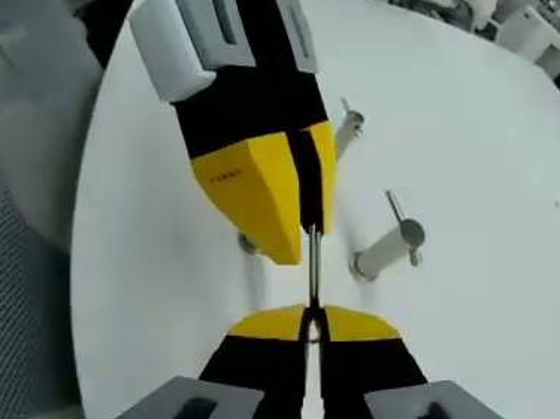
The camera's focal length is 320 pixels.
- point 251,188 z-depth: 3.5 in.
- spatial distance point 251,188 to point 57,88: 9.1 in.
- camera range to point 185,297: 7.5 in.
